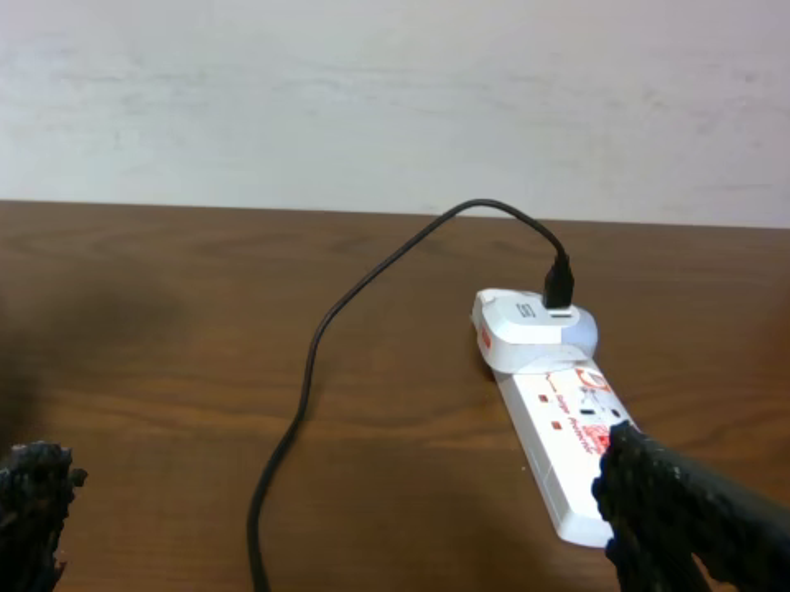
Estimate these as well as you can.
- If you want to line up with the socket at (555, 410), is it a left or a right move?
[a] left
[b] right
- [b]
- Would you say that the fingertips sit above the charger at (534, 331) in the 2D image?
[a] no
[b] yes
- [a]
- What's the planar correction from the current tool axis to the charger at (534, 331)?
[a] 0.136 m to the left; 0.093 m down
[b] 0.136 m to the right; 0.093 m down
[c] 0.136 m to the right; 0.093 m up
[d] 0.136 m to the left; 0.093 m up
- [b]
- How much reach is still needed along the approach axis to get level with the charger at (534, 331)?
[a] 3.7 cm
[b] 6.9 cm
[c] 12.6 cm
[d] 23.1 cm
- [d]
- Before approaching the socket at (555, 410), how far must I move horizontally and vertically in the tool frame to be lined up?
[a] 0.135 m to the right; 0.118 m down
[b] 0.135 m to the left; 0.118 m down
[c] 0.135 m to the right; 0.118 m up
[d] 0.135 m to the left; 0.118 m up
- [a]
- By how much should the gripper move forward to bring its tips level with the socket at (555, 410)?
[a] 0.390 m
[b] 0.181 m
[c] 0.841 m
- [b]
